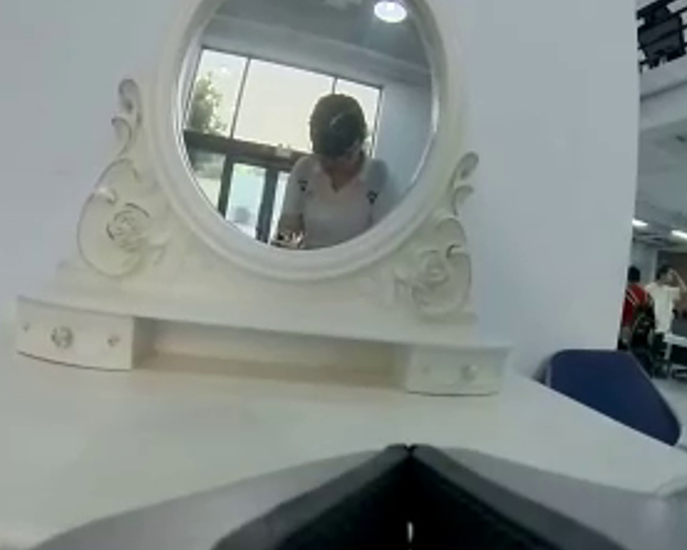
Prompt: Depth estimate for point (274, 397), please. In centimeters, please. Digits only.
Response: 45.5

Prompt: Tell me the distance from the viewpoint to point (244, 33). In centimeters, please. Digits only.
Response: 55.7

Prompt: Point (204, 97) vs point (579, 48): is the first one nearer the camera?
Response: yes

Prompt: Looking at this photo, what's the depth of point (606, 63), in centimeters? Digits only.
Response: 69.4

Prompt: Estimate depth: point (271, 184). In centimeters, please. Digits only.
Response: 59.3

